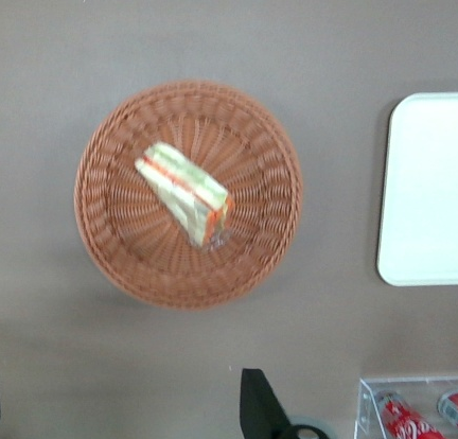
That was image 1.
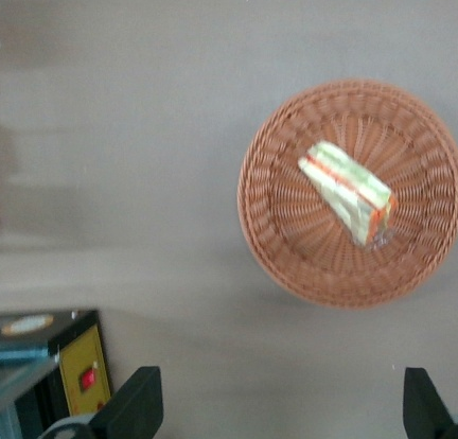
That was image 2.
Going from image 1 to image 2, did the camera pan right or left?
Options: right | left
left
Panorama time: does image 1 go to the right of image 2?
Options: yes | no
yes
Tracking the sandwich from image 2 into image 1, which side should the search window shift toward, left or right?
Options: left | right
left
